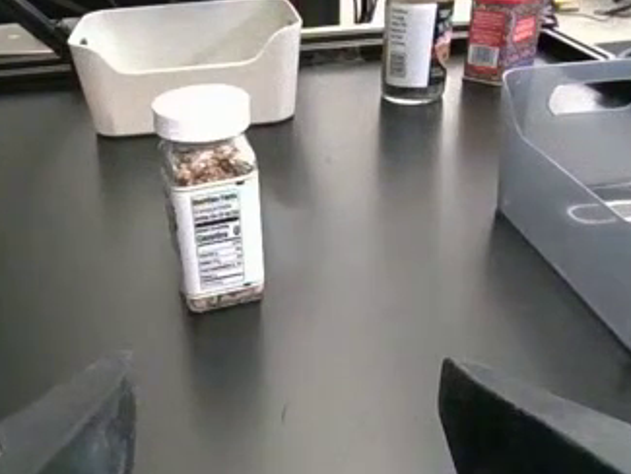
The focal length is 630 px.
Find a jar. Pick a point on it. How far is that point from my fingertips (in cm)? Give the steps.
Where the fingertips would meet: at (291, 383), depth ≈ 10.9 cm
Jar: at (200, 113), depth ≈ 28.1 cm
Ahead = object depth - fingertip depth = 28.1 - 10.9 = 17.2 cm
Right of the fingertips ≈ -2.3 cm
Down from the fingertips ≈ -9.1 cm
Total distance = √(ahead² + right² + down²) = √(17.2² + (-2.3)² + (-9.1)²) = 19.6 cm
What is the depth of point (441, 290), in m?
0.338
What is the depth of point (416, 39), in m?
0.547
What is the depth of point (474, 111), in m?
0.562
